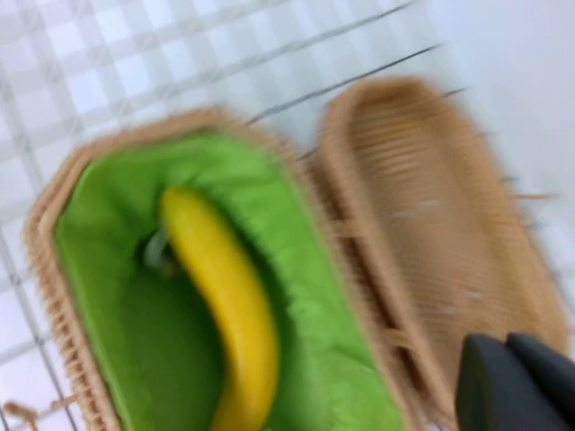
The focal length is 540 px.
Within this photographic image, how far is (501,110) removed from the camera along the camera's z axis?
0.52m

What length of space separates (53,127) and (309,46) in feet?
0.80

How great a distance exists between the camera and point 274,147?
14.05 inches

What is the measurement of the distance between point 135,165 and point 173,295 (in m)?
0.10

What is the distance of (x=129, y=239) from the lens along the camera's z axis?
0.38 meters

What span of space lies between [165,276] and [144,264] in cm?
1.8

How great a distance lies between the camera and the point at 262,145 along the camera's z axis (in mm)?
355

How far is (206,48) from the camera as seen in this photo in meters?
0.51

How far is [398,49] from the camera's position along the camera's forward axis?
1.738ft

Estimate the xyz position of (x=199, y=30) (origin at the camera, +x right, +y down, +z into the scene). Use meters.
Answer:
(-0.077, -0.181, 0.515)

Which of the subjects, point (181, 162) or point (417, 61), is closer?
point (181, 162)

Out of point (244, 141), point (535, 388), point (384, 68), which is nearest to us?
point (535, 388)

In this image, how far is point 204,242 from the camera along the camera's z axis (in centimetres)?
35.7

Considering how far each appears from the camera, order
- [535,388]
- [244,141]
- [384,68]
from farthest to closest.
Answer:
[384,68] → [244,141] → [535,388]

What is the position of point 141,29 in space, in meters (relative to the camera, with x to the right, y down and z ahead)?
(-0.129, -0.180, 0.509)

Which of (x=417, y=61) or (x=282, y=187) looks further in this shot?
(x=417, y=61)

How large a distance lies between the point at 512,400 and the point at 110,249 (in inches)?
12.51

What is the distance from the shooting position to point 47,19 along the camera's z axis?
1.645 feet

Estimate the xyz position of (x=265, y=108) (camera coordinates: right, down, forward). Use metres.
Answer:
(-0.013, -0.104, 0.493)

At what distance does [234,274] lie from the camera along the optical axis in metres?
0.35

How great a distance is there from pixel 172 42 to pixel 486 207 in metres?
0.32

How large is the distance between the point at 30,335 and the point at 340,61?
357 millimetres

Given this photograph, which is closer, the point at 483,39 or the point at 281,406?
the point at 281,406
